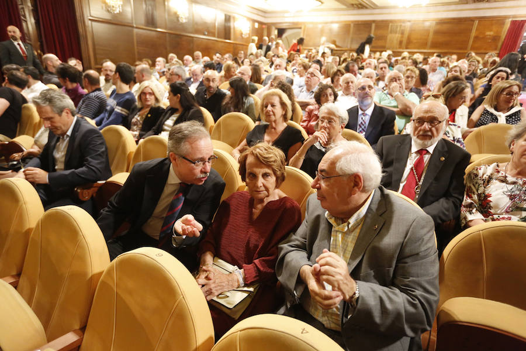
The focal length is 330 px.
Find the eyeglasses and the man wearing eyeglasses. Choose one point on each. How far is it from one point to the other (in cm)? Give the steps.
Eyeglasses: pixel (200, 161), depth ≈ 136.3 cm
Man wearing eyeglasses: pixel (426, 165), depth ≈ 157.4 cm
Offset in the image plane ≈ 103.8 cm
Depth offset = 157.4 − 136.3 = 21.1 cm
Distance = √(offset in the image plane² + depth offset²) = √(103.8² + 21.1²) = 105.9 cm
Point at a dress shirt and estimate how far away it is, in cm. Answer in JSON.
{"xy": [343, 251], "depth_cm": 107.7}
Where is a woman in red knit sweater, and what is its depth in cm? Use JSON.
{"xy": [248, 234], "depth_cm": 128.2}
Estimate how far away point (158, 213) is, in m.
1.45
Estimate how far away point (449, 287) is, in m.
1.10
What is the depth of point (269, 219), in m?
1.27
